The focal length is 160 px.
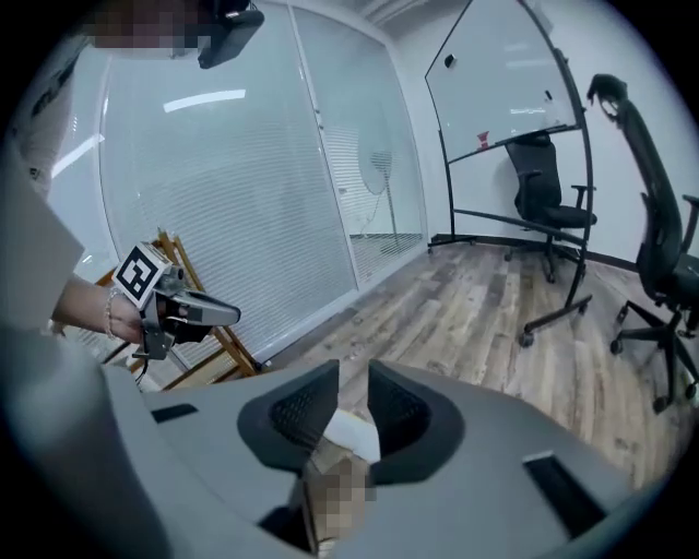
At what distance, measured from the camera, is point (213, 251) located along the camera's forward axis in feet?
1.822

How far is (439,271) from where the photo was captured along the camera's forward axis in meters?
1.170

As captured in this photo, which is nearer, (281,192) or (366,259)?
(281,192)

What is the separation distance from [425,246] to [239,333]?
164.0cm

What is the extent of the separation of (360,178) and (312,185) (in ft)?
1.123

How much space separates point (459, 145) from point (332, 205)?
1.118 metres

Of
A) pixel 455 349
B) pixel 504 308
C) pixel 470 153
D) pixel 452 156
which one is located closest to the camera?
pixel 455 349

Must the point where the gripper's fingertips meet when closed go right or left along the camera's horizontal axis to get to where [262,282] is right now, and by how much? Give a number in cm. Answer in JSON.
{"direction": "left", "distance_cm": 41.7}

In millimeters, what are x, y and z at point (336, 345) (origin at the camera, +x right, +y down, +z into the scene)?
(-77, 322, 768)

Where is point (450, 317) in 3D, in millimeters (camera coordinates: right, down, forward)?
(488, 188, 743)

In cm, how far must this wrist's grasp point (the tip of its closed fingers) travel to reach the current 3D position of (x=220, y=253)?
73.5

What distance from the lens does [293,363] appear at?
720 millimetres

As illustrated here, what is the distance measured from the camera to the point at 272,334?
0.793m

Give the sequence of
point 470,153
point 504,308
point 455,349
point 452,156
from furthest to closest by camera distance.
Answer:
point 452,156 > point 470,153 > point 504,308 > point 455,349

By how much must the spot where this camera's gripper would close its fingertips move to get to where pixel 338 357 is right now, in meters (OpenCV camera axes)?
(-0.059, 0.298, 0.592)

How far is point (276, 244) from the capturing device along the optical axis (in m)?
0.725

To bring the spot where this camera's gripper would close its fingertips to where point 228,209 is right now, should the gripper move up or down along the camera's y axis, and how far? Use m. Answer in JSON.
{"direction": "up", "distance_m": 0.349}

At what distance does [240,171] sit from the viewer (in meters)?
0.559

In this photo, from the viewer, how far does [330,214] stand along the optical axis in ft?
2.862

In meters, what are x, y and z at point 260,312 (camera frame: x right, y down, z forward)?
(-0.450, 0.163, 0.737)

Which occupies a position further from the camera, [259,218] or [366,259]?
[366,259]

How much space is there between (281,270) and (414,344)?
70.7cm

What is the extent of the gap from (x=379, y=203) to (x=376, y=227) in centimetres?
17.4

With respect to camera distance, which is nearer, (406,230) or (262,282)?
(262,282)

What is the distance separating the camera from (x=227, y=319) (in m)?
0.216

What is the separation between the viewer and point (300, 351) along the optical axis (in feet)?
2.573

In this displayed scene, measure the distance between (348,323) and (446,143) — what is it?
164.8cm
